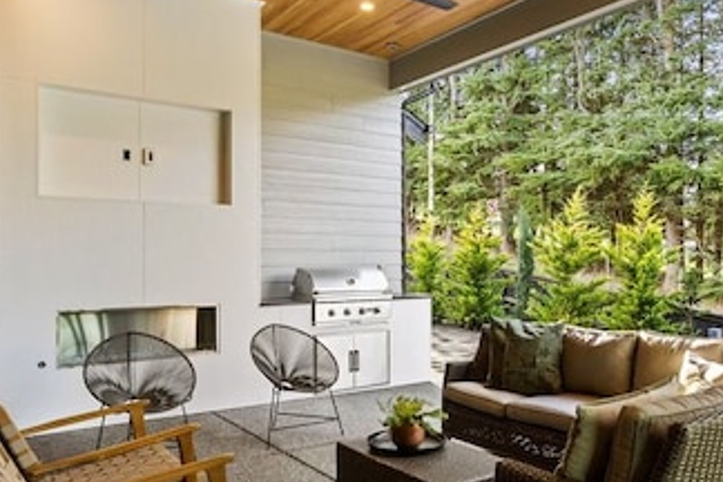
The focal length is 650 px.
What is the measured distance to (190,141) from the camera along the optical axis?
219 inches

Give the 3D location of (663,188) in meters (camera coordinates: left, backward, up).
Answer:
(-4.47, -9.09, 0.78)

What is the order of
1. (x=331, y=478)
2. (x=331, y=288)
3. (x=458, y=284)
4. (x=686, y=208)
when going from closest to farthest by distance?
(x=331, y=478)
(x=331, y=288)
(x=686, y=208)
(x=458, y=284)

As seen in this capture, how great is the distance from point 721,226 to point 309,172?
590 cm

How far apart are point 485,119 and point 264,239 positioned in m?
7.43

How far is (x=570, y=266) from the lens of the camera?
7947 millimetres

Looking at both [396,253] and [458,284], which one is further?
[458,284]

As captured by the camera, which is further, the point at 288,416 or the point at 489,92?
the point at 489,92

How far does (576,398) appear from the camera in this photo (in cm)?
373

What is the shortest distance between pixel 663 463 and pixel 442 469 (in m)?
1.23

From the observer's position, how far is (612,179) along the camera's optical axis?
1013 centimetres

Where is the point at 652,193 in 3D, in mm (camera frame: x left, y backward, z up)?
(-4356, -9209, 722)

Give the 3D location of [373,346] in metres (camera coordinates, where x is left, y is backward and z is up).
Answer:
(-0.14, -6.15, -1.01)

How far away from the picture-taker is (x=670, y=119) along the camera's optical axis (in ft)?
30.3

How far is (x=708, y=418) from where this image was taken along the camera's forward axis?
1.60 m

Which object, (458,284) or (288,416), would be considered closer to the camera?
(288,416)

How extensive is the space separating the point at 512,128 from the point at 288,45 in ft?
21.7

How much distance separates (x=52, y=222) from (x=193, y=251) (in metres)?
0.95

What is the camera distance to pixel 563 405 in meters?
3.55

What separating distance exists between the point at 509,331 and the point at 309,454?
4.93 ft

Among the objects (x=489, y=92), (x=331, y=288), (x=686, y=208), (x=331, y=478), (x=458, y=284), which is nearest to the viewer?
(x=331, y=478)

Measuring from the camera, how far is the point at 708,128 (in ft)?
28.8

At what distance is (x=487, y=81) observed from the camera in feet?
41.7
